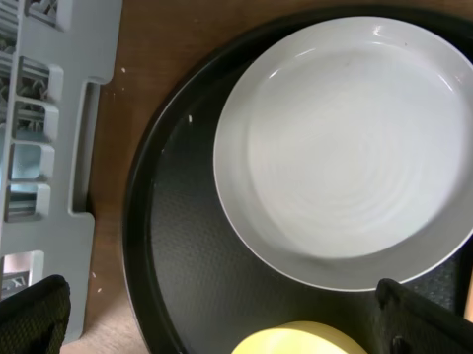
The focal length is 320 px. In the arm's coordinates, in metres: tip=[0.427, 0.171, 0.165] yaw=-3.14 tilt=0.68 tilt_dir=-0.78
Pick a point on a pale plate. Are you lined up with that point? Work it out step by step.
Pale plate: pixel (356, 152)
Spot straight below the gripper: (331, 230)
Gap right in the image ≈ 0.018 m
Gap up in the image ≈ 0.057 m
Image right, in the arm's axes = (cos(yaw), sin(yaw)) = (cos(-3.14), sin(-3.14)) = (-1.000, -0.002)
Image up, in the arm's axes = (-sin(yaw), cos(yaw)) = (0.002, -1.000)
Move = gap right × image right + gap up × image up = 0.018 × (-1.000, -0.002) + 0.057 × (0.002, -1.000) = (-0.018, -0.057) m
Goal = tip + move = (0.427, 0.171) + (-0.018, -0.057) = (0.409, 0.114) m
Distance to move = √((-0.018)² + (-0.057)²) = 0.060 m
Lined up (within 0.02 m)? 0.060 ≥ 0.02, so no
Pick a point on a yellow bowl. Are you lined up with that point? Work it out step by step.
Yellow bowl: pixel (304, 335)
Spot straight below the gripper: (331, 230)
Gap right in the image ≈ -0.010 m
Gap up in the image ≈ -0.066 m
Image right, in the arm's axes = (cos(yaw), sin(yaw)) = (cos(-3.14), sin(-3.14)) = (-1.000, -0.002)
Image up, in the arm's axes = (-sin(yaw), cos(yaw)) = (0.002, -1.000)
Move = gap right × image right + gap up × image up = -0.010 × (-1.000, -0.002) + (-0.066) × (0.002, -1.000) = (0.010, 0.066) m
Goal = tip + move = (0.427, 0.171) + (0.010, 0.066) = (0.437, 0.237) m
Distance to move = √(0.010² + 0.066²) = 0.067 m
Lined up (within 0.02 m)? 0.067 ≥ 0.02, so no
